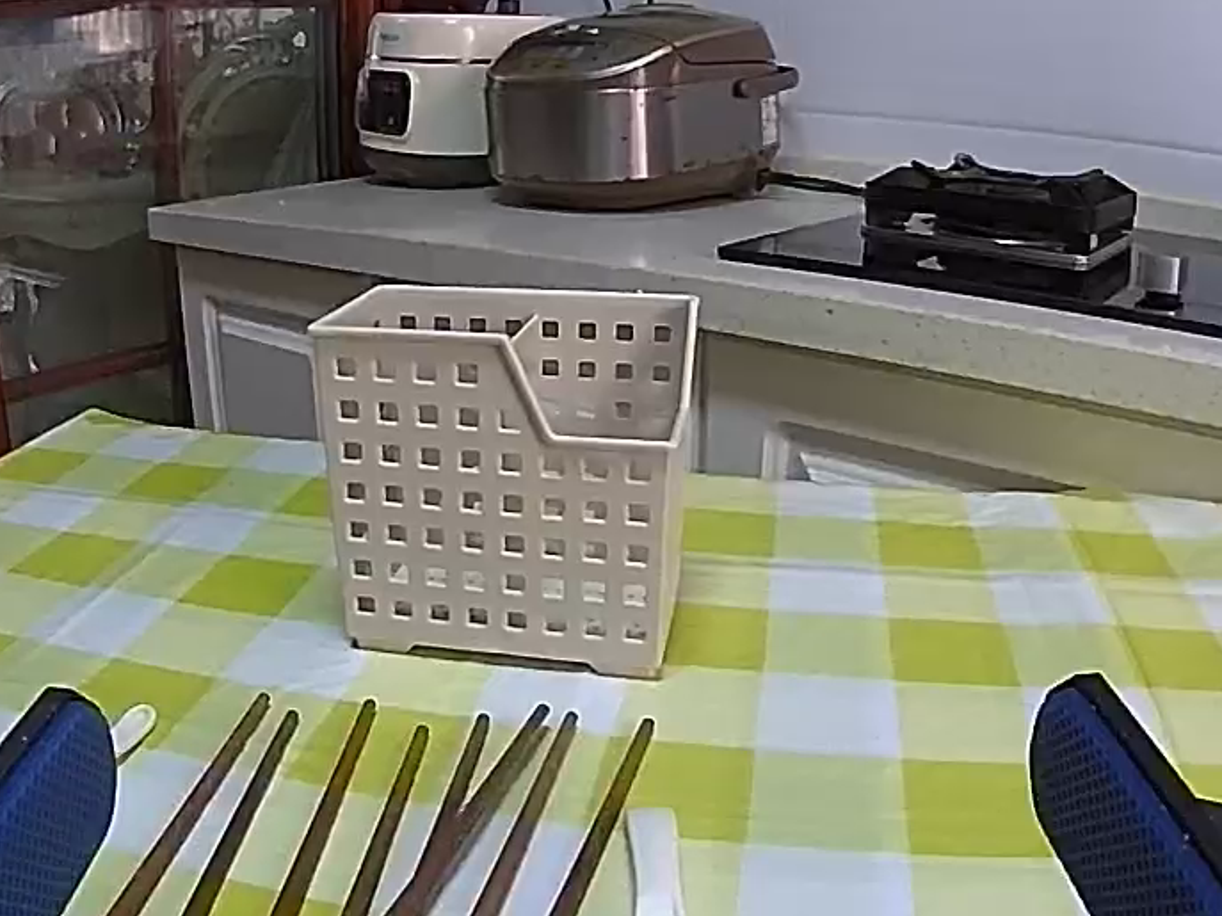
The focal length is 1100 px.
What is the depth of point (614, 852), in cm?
34.6
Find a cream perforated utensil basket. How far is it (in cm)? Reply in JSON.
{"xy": [506, 477], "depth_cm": 43.3}
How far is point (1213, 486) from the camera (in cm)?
60.4
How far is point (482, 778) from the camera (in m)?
0.386
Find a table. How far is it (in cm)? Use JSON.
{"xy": [1016, 637], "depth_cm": 47.6}
